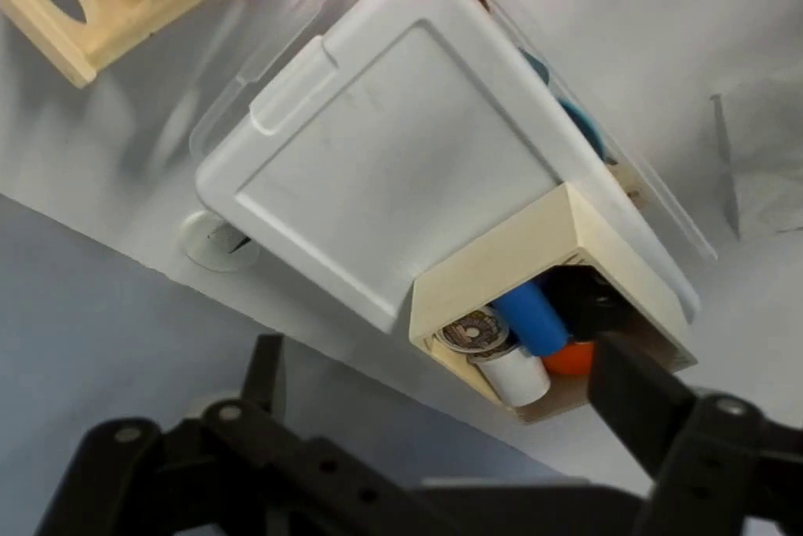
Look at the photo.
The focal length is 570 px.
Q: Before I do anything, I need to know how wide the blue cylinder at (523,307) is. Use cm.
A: 2.8 cm.
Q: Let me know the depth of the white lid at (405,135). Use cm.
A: 34.3 cm.
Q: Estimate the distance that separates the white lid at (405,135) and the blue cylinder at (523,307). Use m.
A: 0.128 m.
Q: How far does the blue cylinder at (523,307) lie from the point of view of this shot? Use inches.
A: 13.9 in.
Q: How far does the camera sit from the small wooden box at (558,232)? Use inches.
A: 12.9 in.
